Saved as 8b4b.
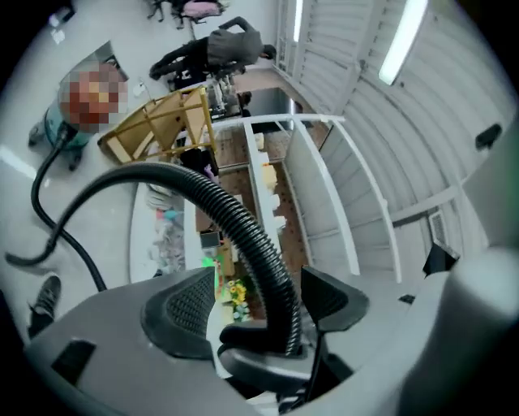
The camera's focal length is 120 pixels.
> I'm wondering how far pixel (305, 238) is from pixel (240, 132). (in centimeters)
175.1
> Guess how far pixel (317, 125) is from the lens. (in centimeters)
186.1
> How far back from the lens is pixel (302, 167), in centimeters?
100.8
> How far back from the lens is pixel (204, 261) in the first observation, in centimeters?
60.4
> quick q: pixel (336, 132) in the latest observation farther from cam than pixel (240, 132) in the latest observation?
no
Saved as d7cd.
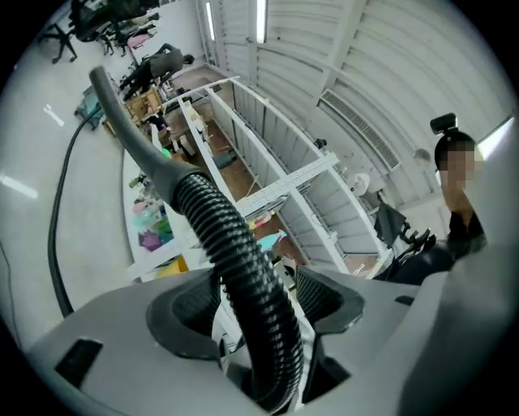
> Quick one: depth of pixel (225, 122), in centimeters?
145.7
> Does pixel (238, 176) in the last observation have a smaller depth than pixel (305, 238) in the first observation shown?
no
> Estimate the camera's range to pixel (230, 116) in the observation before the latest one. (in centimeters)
144.7
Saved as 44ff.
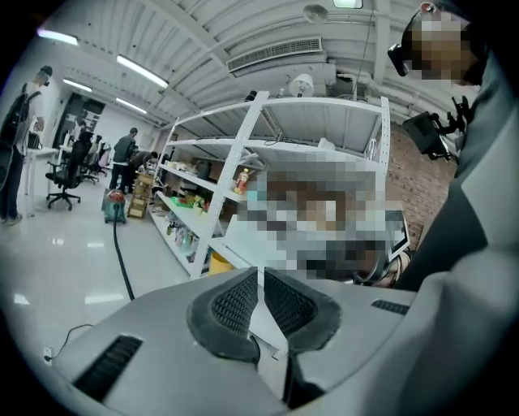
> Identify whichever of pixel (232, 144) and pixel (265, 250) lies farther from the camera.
pixel (232, 144)
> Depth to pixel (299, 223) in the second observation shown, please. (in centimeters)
107.8
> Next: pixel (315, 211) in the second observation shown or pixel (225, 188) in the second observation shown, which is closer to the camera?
pixel (225, 188) in the second observation shown
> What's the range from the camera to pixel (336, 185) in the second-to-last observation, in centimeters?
97.1
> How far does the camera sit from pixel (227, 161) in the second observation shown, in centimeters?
107.2
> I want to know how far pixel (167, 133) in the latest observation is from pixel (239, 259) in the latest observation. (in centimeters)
573.0
